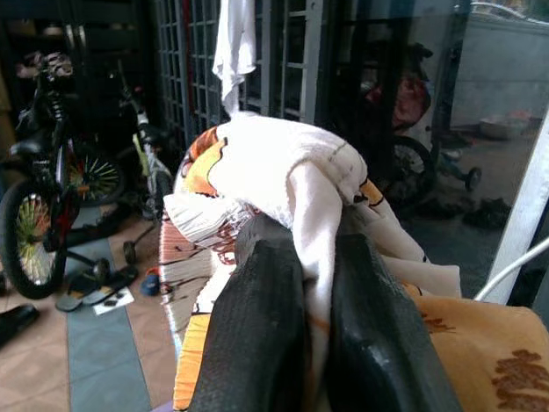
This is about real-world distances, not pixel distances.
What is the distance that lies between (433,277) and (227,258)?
0.208ft

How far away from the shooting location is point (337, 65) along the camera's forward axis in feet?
3.39

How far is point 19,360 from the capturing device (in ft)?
3.54

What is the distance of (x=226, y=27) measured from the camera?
1173 millimetres

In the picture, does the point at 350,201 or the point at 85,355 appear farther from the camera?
the point at 85,355

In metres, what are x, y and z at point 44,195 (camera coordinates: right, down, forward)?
(-0.872, -0.041, 1.324)

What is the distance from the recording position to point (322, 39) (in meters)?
0.97

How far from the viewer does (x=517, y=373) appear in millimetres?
68

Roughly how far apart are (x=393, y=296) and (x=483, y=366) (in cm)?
2.8

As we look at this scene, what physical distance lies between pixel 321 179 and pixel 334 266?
1.8cm

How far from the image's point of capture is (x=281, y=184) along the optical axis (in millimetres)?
75

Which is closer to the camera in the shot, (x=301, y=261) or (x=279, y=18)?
(x=301, y=261)

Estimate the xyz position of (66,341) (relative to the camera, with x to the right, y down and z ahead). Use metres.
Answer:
(-0.674, 0.438, 1.141)

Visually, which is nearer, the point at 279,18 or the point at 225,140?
the point at 225,140

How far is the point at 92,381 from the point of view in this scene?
101.9 centimetres

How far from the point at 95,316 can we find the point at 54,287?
218 millimetres

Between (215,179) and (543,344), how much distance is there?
0.09 m

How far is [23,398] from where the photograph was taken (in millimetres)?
977

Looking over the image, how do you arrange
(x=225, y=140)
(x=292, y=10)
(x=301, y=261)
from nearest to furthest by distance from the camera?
(x=301, y=261)
(x=225, y=140)
(x=292, y=10)

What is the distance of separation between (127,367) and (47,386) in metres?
0.21

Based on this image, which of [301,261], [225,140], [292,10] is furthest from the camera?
[292,10]

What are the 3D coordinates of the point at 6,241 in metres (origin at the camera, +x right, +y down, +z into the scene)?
(-0.833, 0.109, 1.089)

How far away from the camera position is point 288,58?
108.5 centimetres
